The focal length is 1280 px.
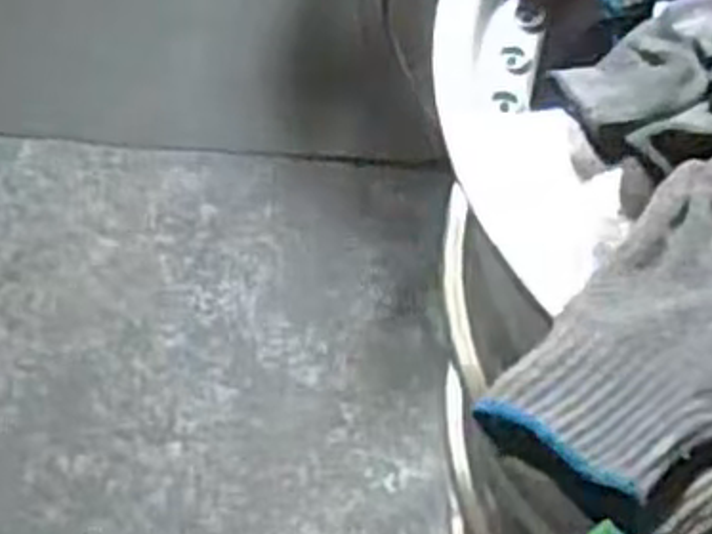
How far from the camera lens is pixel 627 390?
52.6cm

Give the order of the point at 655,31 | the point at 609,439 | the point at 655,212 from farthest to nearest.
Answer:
the point at 655,31 → the point at 655,212 → the point at 609,439

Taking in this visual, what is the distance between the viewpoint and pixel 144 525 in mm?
1407

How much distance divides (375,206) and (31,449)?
1.579 ft

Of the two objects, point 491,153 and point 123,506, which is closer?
point 491,153

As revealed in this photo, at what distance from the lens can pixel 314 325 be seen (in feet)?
4.900

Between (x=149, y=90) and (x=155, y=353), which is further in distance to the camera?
(x=149, y=90)

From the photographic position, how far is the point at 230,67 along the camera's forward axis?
5.632 feet

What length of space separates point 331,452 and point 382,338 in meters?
0.144

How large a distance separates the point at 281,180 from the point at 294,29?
0.227m

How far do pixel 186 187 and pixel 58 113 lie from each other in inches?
8.95

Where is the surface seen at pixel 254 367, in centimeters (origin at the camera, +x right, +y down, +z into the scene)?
(-11.4, 11.4, 148.1)

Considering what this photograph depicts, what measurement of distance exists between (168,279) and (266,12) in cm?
40.9

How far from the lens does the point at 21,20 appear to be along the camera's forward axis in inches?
70.14

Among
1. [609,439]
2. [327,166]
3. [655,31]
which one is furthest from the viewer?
[327,166]

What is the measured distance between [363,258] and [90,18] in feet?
1.774

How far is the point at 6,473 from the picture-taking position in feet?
4.718

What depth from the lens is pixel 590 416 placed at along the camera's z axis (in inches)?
20.31

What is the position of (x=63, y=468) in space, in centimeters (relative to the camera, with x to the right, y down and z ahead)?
(-31.6, 21.9, 143.7)

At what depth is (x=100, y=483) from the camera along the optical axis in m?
1.428

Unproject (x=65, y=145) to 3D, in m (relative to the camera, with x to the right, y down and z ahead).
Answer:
(-0.364, -0.154, 1.647)

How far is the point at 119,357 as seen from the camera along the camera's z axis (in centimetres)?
149.8

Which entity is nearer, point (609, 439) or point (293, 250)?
point (609, 439)
